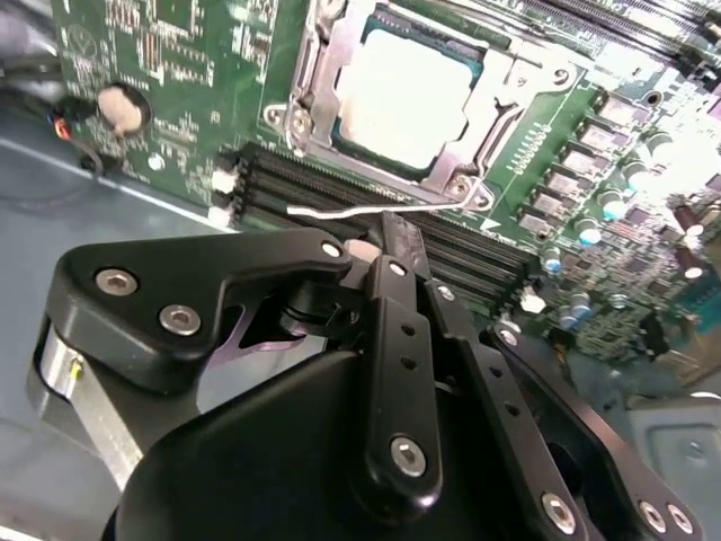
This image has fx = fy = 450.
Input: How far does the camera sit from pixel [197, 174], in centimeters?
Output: 21.3 cm
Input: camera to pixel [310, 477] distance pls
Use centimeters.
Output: 6.3 cm
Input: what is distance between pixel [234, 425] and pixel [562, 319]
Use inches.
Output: 7.4 in
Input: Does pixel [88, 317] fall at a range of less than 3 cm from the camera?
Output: no
